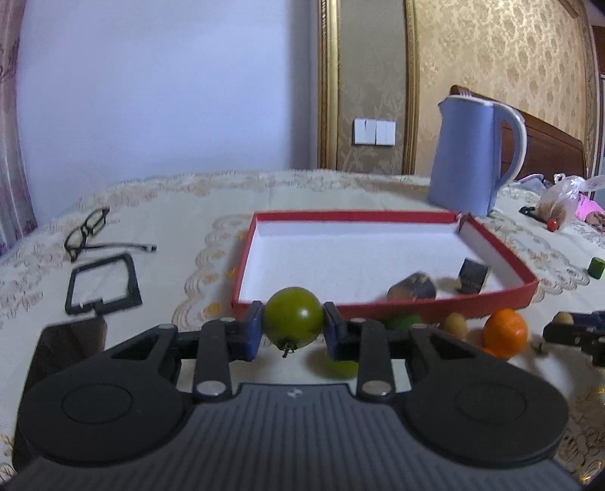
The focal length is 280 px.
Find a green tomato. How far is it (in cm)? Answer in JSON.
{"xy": [293, 317], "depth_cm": 12.7}
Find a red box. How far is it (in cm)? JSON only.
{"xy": [378, 308], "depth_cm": 20.4}
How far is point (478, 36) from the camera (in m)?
0.883
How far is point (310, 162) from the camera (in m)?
1.033
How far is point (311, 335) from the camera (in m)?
0.129
